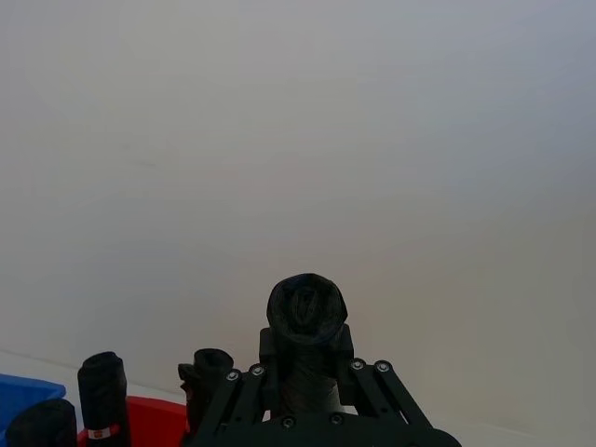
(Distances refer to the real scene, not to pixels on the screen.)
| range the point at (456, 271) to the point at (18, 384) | 55.7 centimetres |
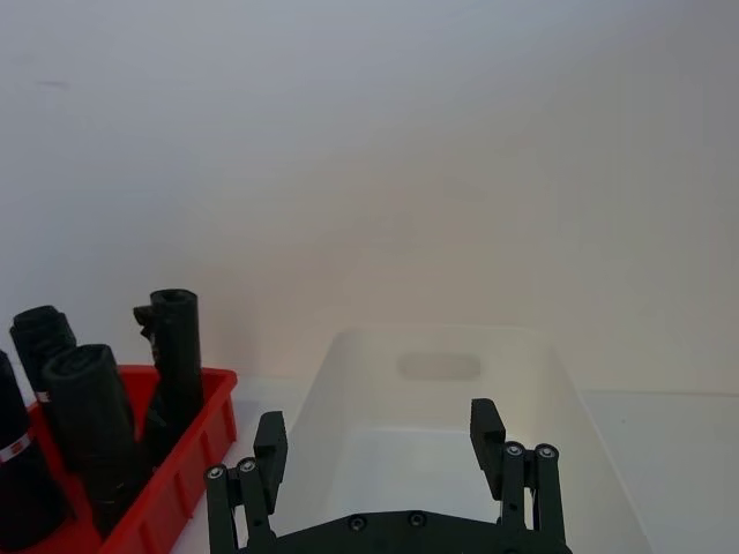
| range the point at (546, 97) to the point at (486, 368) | 25.8 centimetres |
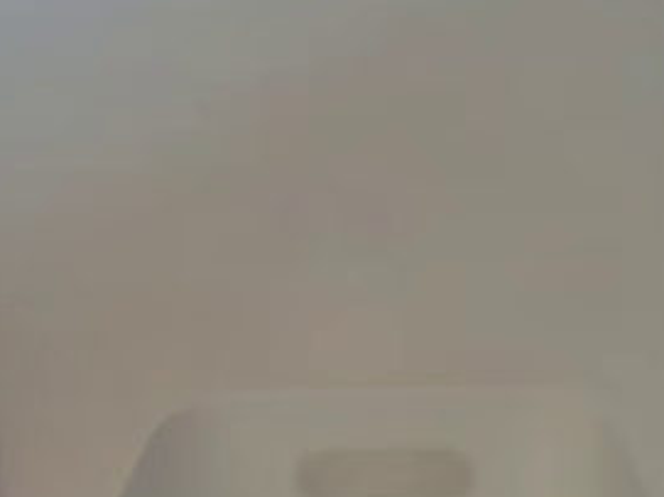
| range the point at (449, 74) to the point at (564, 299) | 12.8 centimetres |
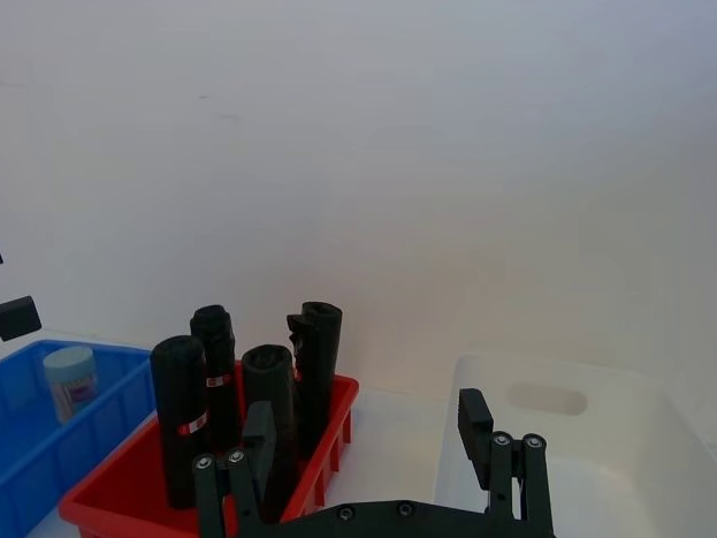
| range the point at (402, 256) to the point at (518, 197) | 15.0 centimetres |
